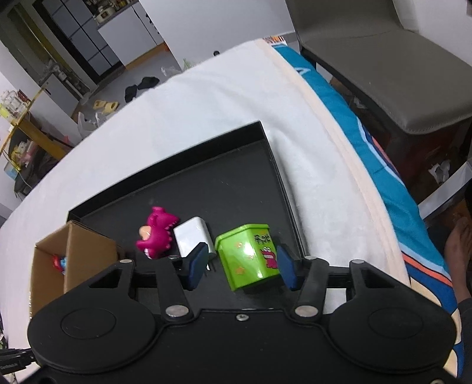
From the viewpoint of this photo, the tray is 27.9 cm away.
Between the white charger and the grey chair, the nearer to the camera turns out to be the white charger.
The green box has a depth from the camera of 17.4 cm.
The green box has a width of 4.8 cm.
